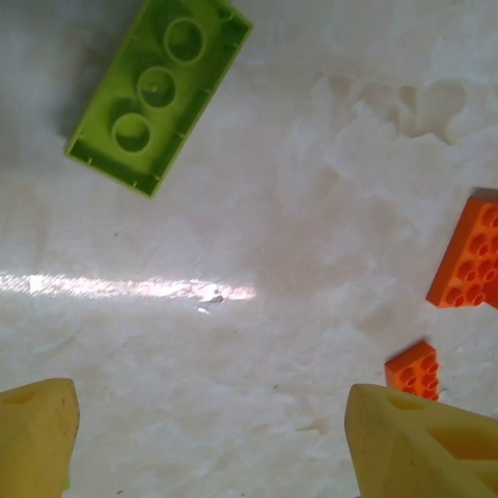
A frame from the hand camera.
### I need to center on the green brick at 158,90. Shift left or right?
left

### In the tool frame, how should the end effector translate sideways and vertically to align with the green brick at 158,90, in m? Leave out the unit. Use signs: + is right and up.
[-0.017, 0.062]

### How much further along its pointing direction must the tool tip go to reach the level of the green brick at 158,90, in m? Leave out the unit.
0.067

